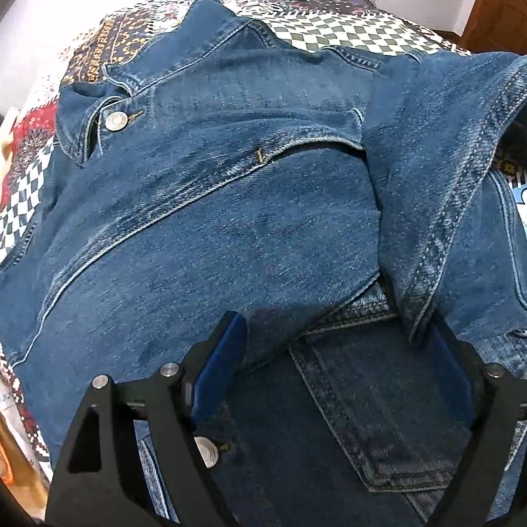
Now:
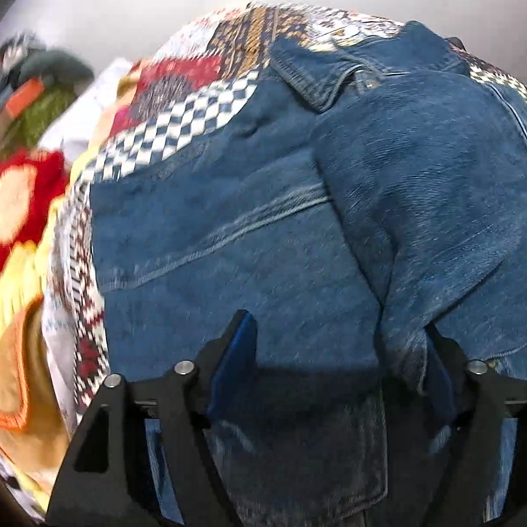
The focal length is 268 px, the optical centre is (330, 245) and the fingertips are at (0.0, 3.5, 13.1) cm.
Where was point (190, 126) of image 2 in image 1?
[31, 199]
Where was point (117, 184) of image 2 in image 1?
out of view
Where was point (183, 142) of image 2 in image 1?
[28, 217]
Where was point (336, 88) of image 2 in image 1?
[85, 141]
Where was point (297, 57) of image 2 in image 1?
[69, 111]
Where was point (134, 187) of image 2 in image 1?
[4, 277]
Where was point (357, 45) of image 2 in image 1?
[135, 57]
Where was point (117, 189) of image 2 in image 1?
out of view
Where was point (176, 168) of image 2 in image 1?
[21, 253]
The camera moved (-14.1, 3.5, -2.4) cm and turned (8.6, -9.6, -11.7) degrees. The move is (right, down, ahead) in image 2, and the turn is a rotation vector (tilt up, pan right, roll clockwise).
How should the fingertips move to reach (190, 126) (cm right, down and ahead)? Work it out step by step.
Match in image 1: (31, 199)
Lens distortion: too large to triangulate
Depth by eye ≈ 22.7 cm
Right of the camera ≈ -14.3 cm
Down from the camera ≈ -12.2 cm
Offset = (right, down, depth) - fingertips = (-14.3, -12.2, 22.7) - (0.0, 3.5, 13.1) = (-14.3, -15.7, 9.6) cm
Would the fingertips close on that exact spot? no
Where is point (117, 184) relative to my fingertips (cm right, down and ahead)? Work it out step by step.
Match in image 1: out of view, so can't triangulate
Depth by eye ≈ 17.1 cm
Right of the camera ≈ -18.3 cm
Down from the camera ≈ -5.3 cm
Offset = (right, down, depth) - fingertips = (-18.3, -5.3, 17.1) - (0.0, 3.5, 13.1) = (-18.3, -8.8, 4.0) cm
Would the fingertips close on that exact spot? no
